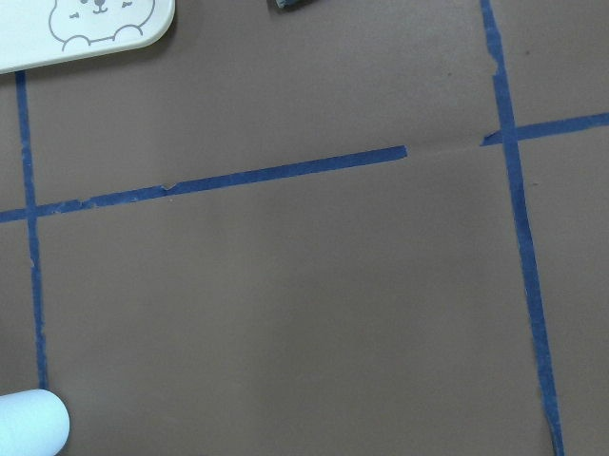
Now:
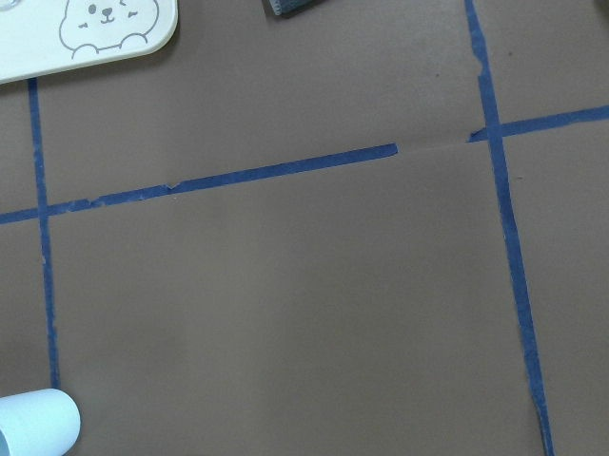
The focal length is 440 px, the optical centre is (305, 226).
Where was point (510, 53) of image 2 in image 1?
[527, 52]
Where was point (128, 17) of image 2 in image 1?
[122, 7]
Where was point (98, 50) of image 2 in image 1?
[90, 42]
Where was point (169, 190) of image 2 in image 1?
[165, 191]
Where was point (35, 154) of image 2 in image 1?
[23, 151]
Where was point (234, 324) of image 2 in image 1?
[232, 334]
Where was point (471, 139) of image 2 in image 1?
[484, 142]
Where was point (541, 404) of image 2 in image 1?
[555, 422]
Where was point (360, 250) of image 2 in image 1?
[365, 258]
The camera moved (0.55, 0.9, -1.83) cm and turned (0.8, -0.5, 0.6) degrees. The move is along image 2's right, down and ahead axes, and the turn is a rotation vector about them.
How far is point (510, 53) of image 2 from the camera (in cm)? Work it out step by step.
Match in image 1: (527, 52)
Lens distortion: small
With the camera's turn undone = (527, 52) rotated by (-0.8, 0.5, -0.6) degrees = (529, 56)
Disparity in x = 529 − 510 = 19 px
Pixels from centre = 529 − 305 = 224 px
Depth = (focal length × move right − pixels from centre × move ahead) ÷ disparity = (440 × 0.55 − 224 × (-1.83)) ÷ 19 = (242 − (-409.92)) ÷ 19 = 651.92 ÷ 19 = 34.3 cm
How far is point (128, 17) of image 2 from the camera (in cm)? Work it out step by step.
Match in image 1: (122, 7)
Lens distortion: small
With the camera's turn undone = (122, 7) rotated by (-0.8, 0.5, -0.6) degrees = (125, 17)
Disparity in x = 125 − 128 = -3 px, too small to triangulate
Estimated depth ≈ 40.0 cm
